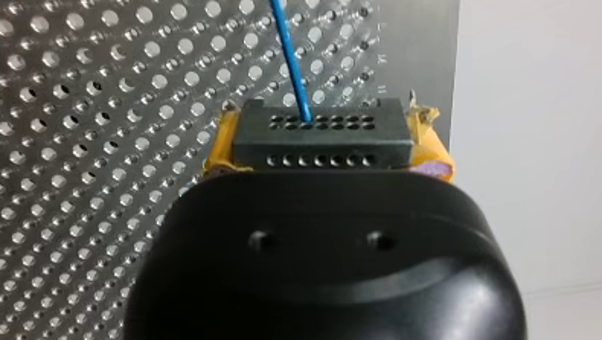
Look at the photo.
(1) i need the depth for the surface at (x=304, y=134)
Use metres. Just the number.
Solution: 0.123
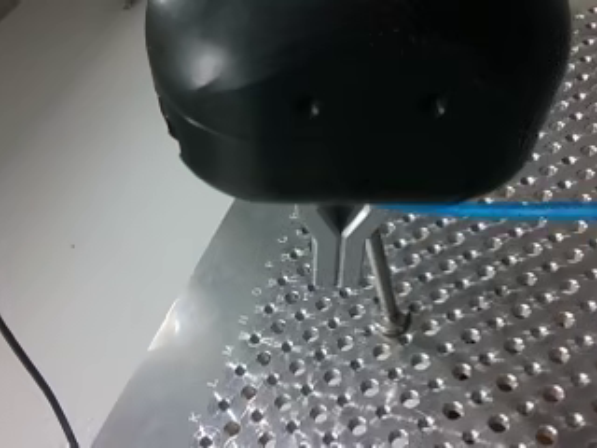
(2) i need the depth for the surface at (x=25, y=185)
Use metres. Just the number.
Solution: 1.670
